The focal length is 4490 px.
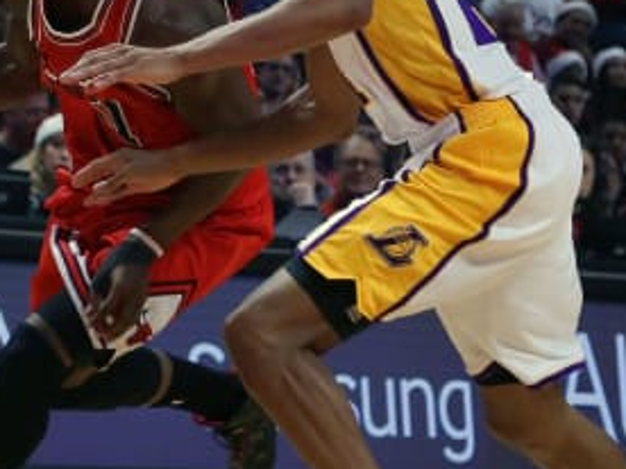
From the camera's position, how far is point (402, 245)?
8.72 metres

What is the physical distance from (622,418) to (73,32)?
25.2ft

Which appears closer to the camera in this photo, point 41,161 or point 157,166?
point 157,166

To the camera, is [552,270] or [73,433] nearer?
[552,270]

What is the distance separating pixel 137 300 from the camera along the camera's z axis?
30.4 ft

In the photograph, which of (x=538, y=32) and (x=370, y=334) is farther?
(x=538, y=32)

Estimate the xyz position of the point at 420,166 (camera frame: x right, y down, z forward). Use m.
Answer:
(0.22, -0.14, 8.99)

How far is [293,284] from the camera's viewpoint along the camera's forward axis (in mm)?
8779

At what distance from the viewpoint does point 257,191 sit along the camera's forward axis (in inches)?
409

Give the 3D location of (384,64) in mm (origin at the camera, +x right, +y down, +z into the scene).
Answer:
(143, -341, 9002)

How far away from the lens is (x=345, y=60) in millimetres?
9106

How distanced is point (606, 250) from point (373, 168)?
3.37 feet

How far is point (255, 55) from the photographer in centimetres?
827

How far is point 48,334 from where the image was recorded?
9437 millimetres

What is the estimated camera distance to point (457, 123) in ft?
29.6

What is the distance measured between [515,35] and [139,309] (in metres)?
15.4

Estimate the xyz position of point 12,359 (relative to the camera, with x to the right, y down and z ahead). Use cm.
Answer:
(-63, 26, 938)

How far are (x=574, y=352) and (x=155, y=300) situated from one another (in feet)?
3.53

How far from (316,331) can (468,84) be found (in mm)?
628

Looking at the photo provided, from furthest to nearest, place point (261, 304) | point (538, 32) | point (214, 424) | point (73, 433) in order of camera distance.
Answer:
1. point (538, 32)
2. point (73, 433)
3. point (214, 424)
4. point (261, 304)

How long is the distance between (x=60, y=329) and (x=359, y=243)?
976mm

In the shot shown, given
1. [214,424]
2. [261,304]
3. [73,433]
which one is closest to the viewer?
[261,304]

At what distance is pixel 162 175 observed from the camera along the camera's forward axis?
9.05m
